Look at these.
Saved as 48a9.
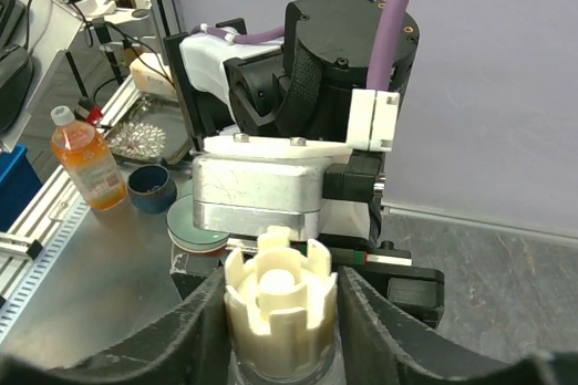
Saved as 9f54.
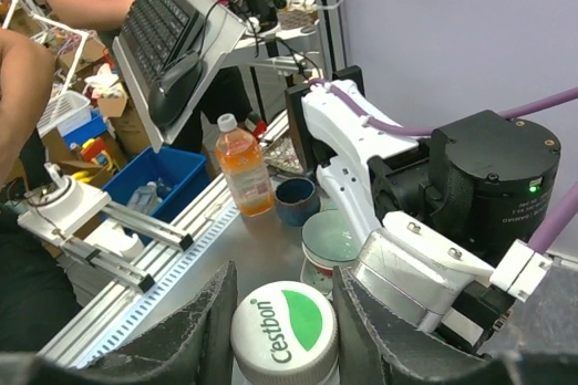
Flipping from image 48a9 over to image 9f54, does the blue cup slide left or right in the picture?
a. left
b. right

b.

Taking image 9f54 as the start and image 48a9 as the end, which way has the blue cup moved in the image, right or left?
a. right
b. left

b.

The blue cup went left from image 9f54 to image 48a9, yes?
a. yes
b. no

a.

